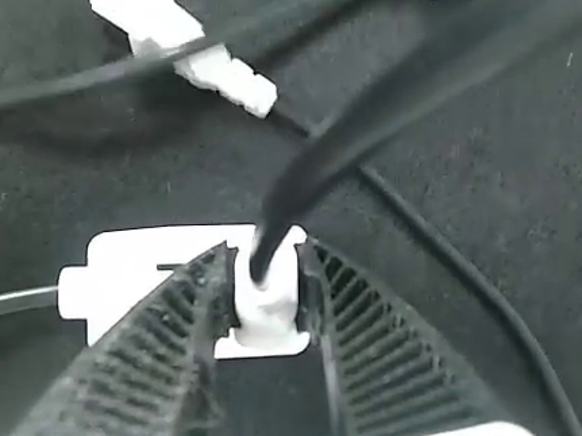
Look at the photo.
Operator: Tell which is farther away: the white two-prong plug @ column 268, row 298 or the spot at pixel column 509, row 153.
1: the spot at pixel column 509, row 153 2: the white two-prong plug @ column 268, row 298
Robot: 1
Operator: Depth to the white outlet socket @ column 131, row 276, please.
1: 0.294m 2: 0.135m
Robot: 2
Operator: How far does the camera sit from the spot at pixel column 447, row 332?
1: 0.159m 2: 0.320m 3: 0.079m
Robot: 1
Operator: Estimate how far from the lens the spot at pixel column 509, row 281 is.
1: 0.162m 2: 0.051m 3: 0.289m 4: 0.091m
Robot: 1
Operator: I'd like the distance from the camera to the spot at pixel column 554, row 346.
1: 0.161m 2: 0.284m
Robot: 1
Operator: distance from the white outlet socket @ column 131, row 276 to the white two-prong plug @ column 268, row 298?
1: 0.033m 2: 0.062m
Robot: 1
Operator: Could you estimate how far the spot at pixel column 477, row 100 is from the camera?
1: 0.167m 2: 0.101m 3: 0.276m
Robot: 1
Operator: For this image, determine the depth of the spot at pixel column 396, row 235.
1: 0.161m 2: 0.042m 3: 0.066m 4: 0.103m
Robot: 1
